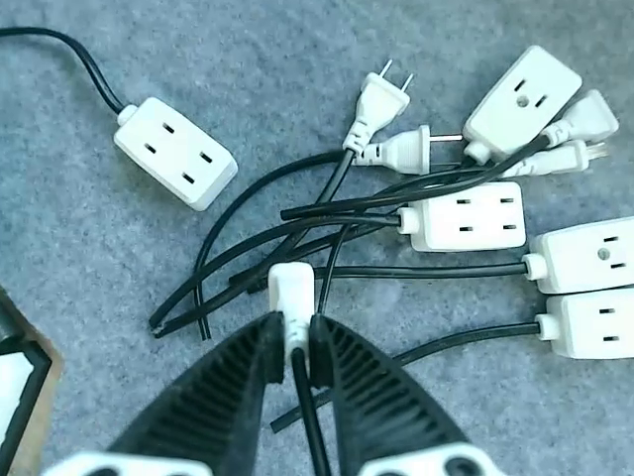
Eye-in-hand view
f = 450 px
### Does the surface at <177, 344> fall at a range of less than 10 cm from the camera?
No

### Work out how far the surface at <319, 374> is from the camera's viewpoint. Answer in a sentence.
The depth at the surface at <319, 374> is 11.9 cm.

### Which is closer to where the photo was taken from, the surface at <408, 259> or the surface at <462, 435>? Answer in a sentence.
Of the surface at <408, 259> and the surface at <462, 435>, the camera is closer to the surface at <462, 435>.

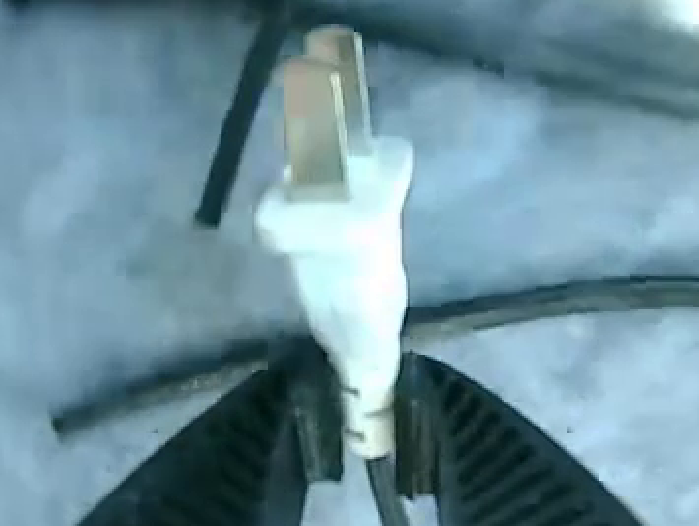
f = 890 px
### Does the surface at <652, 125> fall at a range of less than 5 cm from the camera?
No

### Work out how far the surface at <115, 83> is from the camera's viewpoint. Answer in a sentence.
The depth at the surface at <115, 83> is 12.3 cm.

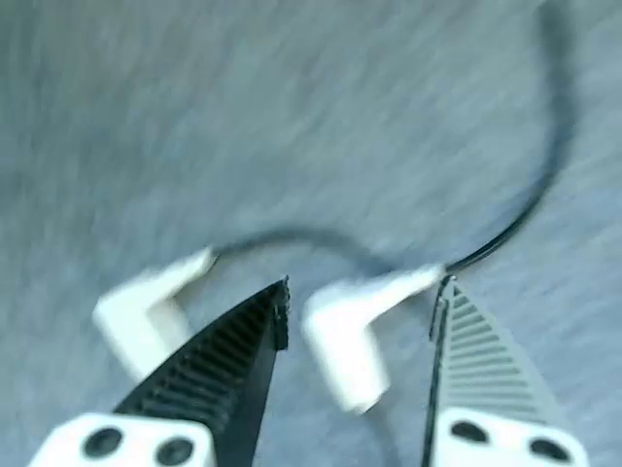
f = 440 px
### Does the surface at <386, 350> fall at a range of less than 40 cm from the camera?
Yes

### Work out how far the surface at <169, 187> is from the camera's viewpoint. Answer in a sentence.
The depth at the surface at <169, 187> is 21.0 cm.

